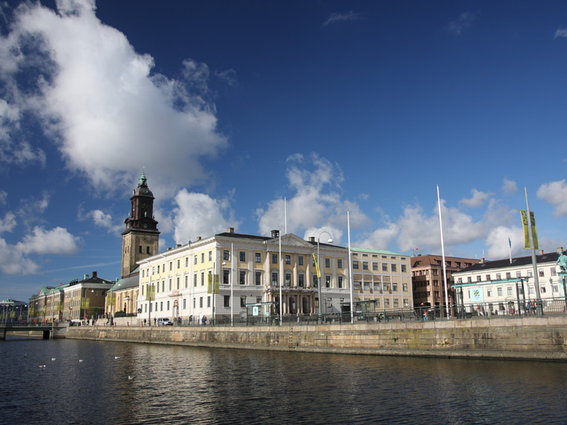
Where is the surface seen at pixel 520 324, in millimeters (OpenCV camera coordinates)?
(16055, 7621, 33389)

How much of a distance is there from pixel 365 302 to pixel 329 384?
36.5 m

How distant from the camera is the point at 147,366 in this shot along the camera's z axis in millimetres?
40426

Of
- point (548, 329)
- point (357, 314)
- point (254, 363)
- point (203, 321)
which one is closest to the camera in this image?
point (548, 329)

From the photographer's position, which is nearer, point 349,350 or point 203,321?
point 349,350

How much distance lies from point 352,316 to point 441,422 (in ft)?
96.9

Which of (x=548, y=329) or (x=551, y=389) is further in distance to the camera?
(x=548, y=329)

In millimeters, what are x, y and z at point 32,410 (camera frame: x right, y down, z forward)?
(-11576, 9143, 23154)

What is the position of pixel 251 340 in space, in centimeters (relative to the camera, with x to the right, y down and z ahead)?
(-346, 1409, 5476)

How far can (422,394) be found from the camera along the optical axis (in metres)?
23.0

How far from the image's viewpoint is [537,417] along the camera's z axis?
1818 cm

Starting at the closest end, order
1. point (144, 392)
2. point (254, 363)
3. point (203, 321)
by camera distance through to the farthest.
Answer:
1. point (144, 392)
2. point (254, 363)
3. point (203, 321)

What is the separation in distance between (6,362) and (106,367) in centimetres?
1517

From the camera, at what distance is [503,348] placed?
33.9m

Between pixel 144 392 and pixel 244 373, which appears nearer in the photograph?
pixel 144 392

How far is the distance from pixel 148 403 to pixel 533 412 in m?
16.8

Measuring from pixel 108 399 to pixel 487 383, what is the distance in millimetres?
19229

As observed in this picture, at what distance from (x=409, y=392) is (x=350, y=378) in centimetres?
576

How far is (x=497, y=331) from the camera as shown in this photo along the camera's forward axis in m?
34.5

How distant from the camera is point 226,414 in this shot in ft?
68.1

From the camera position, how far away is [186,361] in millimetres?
43284

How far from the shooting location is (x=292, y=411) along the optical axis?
20680mm

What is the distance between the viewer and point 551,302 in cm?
3471
